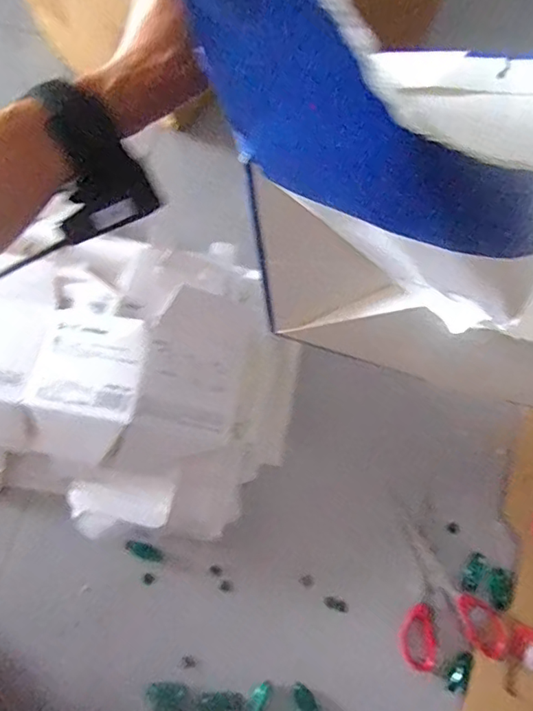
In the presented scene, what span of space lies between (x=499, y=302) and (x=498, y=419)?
0.36m

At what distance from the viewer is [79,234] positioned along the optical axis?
337 mm

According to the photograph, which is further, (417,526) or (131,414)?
(417,526)

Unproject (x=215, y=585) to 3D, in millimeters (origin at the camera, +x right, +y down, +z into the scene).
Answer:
(-49, 219, 499)

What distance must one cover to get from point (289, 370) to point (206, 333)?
0.11 meters

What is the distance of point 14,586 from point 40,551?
0.122 feet

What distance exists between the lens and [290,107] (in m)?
0.18

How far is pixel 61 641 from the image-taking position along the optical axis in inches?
18.97

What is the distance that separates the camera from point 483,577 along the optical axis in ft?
1.63

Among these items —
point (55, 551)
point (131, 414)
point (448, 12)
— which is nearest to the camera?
point (131, 414)

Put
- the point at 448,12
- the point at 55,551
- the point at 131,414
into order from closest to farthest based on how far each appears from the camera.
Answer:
the point at 131,414
the point at 55,551
the point at 448,12

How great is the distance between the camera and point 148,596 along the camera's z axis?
49.2cm

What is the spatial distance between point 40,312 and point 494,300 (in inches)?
15.64

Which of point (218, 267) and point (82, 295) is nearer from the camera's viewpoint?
point (82, 295)

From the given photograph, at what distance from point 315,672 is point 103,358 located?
0.34 metres

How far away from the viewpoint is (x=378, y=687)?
18.60 inches

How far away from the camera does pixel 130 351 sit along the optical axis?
0.47 m

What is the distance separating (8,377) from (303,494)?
293 mm

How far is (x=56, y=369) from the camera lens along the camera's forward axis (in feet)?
1.50

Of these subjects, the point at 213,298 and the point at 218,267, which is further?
the point at 218,267

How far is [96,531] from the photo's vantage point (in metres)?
0.47

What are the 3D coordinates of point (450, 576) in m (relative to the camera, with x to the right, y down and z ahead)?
(0.174, 0.209, 0.496)

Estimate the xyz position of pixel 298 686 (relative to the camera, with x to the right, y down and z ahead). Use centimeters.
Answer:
(2.8, 29.5, 46.8)
